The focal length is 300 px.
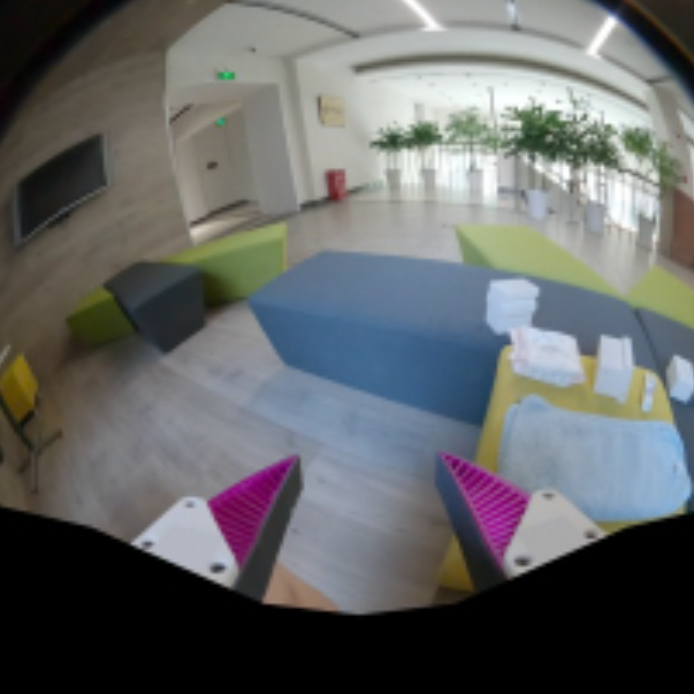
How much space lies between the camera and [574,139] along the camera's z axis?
2.21 meters

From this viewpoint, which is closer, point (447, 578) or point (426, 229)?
point (447, 578)

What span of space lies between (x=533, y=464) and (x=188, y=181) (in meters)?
7.33

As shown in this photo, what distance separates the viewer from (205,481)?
0.83 m

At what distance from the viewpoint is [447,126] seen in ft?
15.74

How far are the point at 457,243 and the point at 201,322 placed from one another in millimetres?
2198

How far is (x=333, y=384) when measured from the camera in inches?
44.87

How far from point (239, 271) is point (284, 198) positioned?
142.08 inches

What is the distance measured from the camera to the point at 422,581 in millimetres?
526

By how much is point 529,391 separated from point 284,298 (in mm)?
768

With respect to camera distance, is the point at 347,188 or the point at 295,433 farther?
the point at 347,188

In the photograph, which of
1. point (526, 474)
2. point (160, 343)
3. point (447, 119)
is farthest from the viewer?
point (447, 119)

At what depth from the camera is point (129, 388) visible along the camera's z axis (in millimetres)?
1288

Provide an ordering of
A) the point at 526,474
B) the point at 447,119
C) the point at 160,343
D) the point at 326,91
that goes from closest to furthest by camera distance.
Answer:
1. the point at 526,474
2. the point at 160,343
3. the point at 326,91
4. the point at 447,119

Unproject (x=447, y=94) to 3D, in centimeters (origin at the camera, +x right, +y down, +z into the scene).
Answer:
(222.2, -578.1, 475.2)

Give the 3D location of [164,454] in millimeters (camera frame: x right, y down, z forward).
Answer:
(-694, 405, 931)

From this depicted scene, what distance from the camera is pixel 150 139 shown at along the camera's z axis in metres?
2.05

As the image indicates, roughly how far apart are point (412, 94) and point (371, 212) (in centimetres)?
435.8

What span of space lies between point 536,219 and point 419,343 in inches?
148.01

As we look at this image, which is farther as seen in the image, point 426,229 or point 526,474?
point 426,229

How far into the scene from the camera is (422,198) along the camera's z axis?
15.099ft

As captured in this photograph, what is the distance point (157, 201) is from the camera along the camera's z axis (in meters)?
2.38

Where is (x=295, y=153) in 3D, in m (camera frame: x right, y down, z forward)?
(-0.915, -3.270, 4.316)
